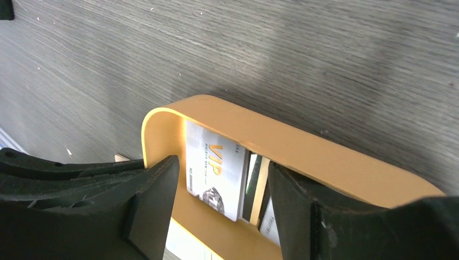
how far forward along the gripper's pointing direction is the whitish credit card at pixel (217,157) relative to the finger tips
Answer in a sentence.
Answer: Along the tool axis, the whitish credit card at pixel (217,157) sits beyond the tool tip by 1.2 cm.
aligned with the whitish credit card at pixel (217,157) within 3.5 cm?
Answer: Yep
